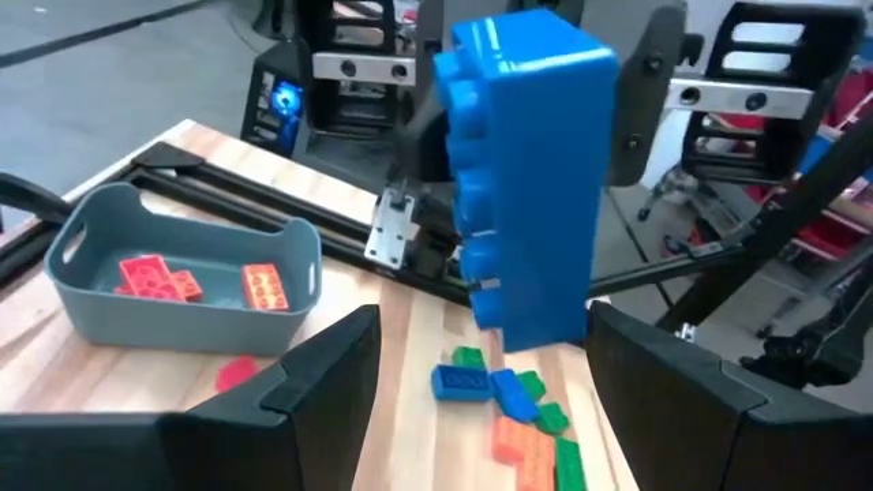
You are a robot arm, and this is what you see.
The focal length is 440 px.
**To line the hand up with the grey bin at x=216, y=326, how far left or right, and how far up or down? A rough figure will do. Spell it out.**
two hundred one millimetres left, then one hundred thirty-three millimetres down

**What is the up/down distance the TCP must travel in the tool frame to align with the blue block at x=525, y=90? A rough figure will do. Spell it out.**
fifty-five millimetres up

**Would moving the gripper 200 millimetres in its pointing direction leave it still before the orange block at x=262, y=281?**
yes

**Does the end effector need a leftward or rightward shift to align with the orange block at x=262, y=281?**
left

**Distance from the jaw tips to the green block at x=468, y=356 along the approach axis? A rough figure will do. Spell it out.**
three hundred forty-two millimetres

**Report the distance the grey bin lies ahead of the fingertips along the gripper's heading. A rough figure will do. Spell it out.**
two hundred thirty millimetres

